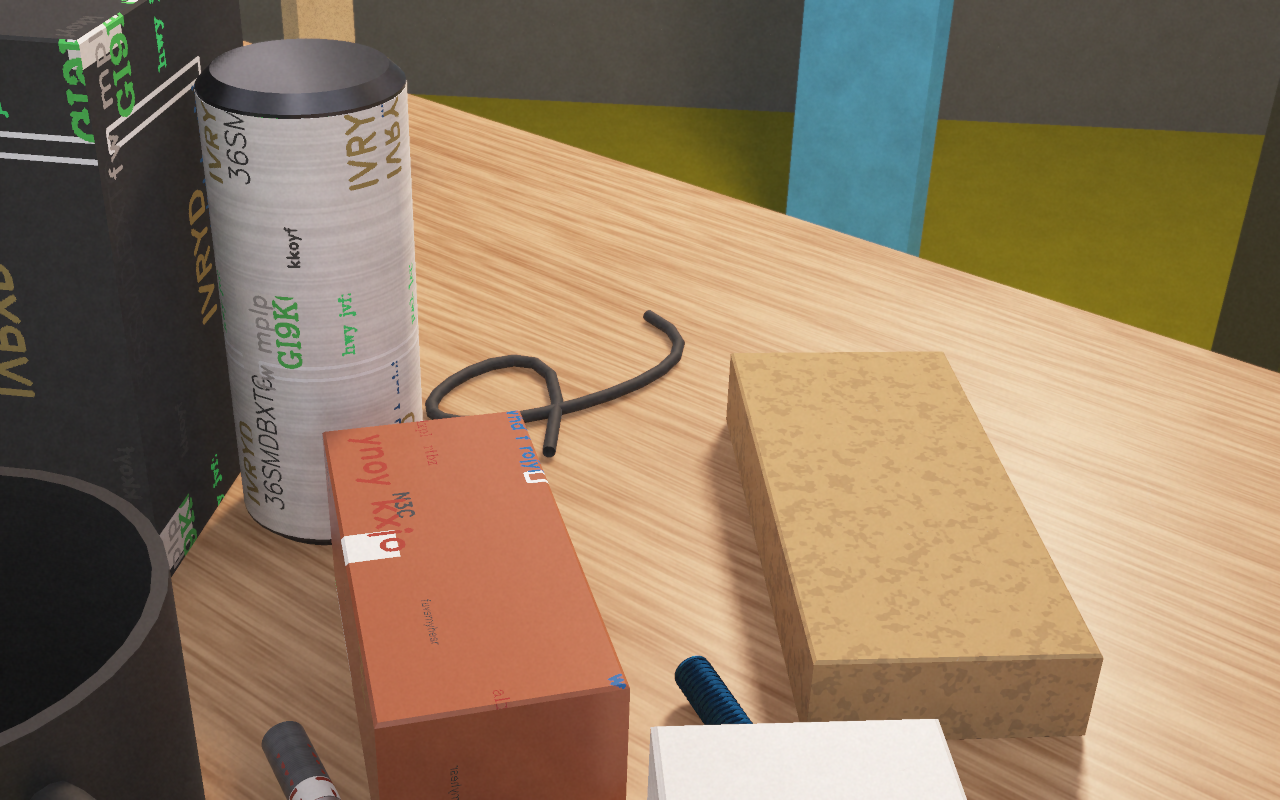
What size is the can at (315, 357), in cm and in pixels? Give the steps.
Real size ≈ 13.9 cm
Edges: (298, 39), (326, 544)
Size in pixels = sqrt((326 - 298)^2 + (544 - 39)^2) = 506 px
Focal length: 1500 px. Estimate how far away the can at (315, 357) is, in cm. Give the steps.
Depth = focal length * real size / size in pixels = 1500 * 13.9 / 506 = 41.2 cm
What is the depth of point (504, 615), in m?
0.327
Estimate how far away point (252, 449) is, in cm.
41.8
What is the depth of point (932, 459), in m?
0.432
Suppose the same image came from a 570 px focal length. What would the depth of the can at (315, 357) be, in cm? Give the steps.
Depth = focal length * real size / size in pixels = 570 * 13.9 / 506 = 15.7 cm
